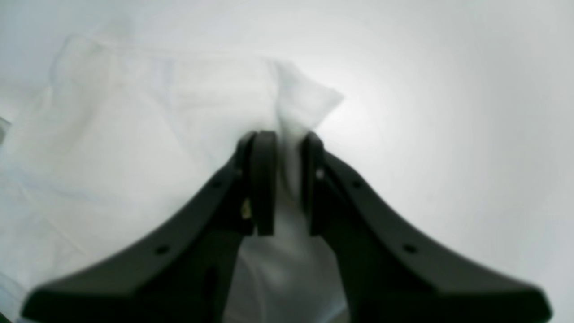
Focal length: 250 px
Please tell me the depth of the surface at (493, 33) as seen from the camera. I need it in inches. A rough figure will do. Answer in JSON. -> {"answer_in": 4}
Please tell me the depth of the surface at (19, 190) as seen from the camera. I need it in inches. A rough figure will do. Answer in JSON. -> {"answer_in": 6}
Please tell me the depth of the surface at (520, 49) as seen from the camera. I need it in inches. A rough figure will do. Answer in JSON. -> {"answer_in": 4}
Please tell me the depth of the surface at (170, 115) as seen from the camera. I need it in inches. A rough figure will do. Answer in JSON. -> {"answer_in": 5}
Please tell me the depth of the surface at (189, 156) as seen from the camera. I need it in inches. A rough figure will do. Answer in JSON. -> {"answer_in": 5}
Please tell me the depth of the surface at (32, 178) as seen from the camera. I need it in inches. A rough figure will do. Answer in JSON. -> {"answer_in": 6}
